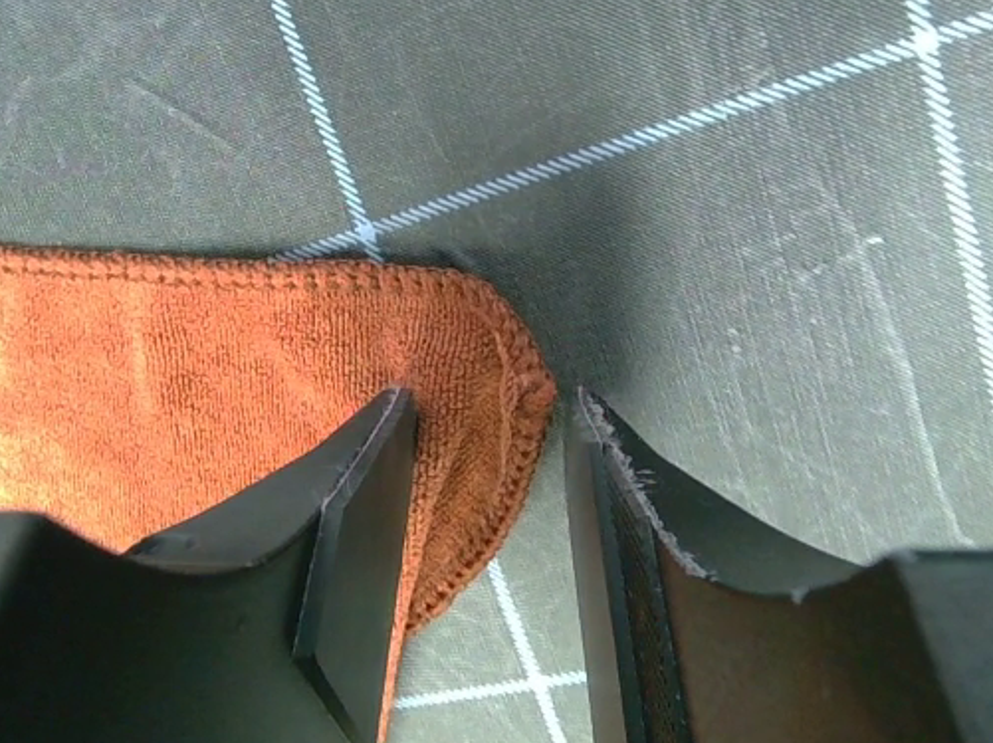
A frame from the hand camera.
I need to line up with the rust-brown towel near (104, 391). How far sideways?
left by 8.8 centimetres
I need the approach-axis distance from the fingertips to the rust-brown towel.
~1.9 centimetres
